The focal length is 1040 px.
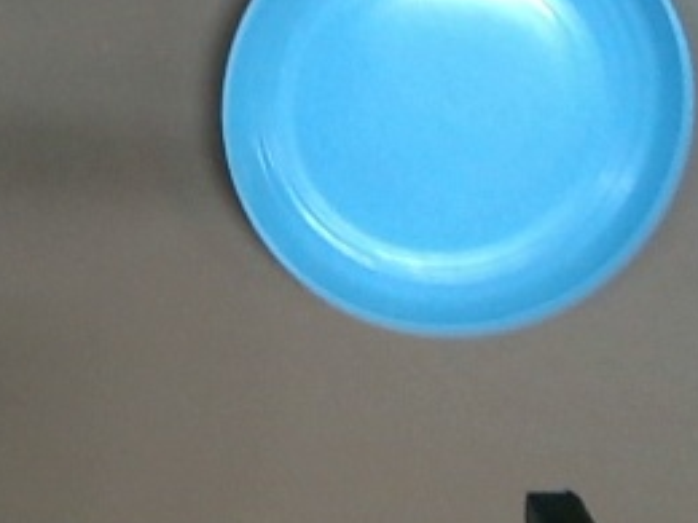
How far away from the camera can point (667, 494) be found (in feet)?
1.753

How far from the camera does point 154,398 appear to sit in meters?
0.503

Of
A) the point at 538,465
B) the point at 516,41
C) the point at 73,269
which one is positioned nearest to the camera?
the point at 516,41

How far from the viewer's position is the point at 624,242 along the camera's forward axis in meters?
0.462

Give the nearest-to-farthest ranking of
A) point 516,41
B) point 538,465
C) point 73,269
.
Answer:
point 516,41 → point 73,269 → point 538,465

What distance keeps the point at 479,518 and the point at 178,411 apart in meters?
0.157

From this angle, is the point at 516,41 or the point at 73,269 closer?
the point at 516,41

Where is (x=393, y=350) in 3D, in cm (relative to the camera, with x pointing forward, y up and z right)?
(50.0, -4.0, 2.0)

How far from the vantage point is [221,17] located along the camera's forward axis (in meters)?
0.440

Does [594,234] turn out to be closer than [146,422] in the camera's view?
Yes

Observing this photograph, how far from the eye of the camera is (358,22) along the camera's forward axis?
44.0 cm

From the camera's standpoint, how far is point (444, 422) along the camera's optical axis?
514 mm

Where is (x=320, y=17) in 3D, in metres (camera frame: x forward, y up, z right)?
(0.438, 0.105, -0.012)

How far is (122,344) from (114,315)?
15mm

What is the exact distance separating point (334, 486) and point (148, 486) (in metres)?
0.090

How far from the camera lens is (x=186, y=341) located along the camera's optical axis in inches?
19.41

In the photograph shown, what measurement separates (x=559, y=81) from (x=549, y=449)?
0.181 m

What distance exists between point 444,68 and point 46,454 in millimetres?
265

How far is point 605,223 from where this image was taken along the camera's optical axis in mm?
467

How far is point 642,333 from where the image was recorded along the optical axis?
1.652 ft

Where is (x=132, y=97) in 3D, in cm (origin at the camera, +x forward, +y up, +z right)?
(45.0, 7.2, -9.6)

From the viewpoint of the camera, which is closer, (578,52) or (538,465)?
(578,52)

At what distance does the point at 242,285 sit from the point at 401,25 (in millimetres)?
140
